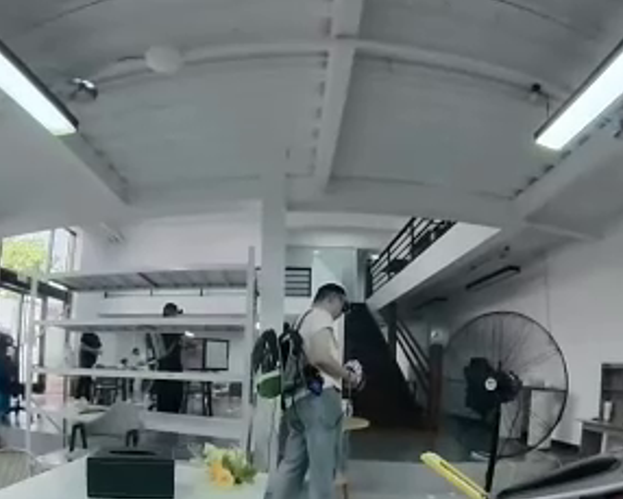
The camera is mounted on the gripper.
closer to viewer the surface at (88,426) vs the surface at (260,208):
the surface at (88,426)
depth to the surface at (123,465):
0.5 m
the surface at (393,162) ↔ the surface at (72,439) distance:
3.4 m
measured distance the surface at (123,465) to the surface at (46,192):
3.5 m
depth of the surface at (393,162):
3.1 m
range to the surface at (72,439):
1.6 m
